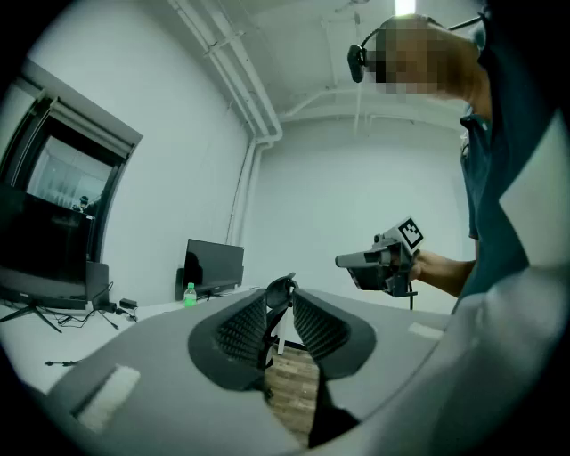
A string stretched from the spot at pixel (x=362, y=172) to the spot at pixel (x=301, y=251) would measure 1.30m.
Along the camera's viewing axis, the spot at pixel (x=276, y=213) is 1.71m out.
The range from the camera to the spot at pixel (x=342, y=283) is 1.35m.
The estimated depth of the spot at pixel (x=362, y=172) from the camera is 1.55m.
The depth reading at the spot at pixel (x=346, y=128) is 1.78m.
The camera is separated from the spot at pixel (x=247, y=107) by 1.33m.
